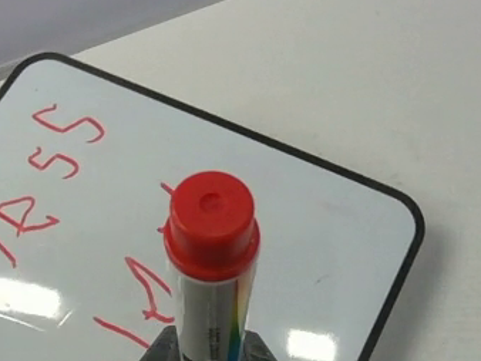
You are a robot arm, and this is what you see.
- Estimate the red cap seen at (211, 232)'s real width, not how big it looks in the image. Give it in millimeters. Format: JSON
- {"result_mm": 10}
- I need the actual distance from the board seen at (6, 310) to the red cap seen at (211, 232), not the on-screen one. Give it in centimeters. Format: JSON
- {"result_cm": 32.9}
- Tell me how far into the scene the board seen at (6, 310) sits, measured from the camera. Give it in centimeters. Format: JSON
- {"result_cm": 36.7}
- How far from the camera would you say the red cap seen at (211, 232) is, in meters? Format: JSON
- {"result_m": 0.065}
